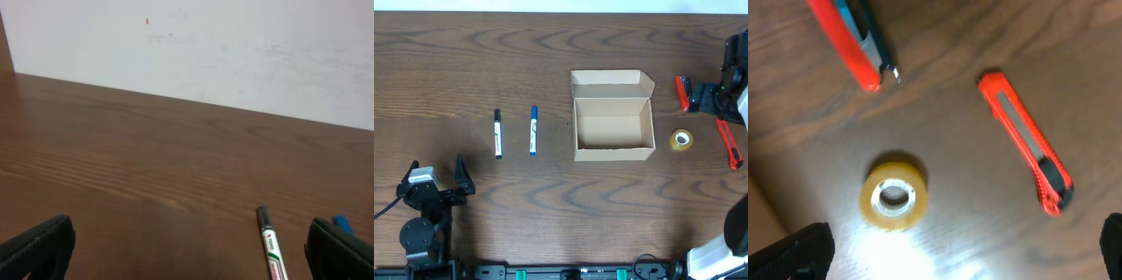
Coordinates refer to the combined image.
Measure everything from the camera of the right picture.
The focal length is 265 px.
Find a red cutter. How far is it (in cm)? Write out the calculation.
Location: (1026, 142)
Endpoints: (992, 71), (1064, 207)
Apparent span = sqrt((1064 - 992)^2 + (207 - 71)^2) = 154 px
Physical span ≈ 14.5 cm
Depth = focal length * physical span / apparent span = 265 * 14.5 / 154 = 25.0 cm
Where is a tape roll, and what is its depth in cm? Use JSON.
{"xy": [893, 194], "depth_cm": 23.5}
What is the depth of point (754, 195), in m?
0.21
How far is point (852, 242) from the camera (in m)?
0.24
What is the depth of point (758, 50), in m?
0.20
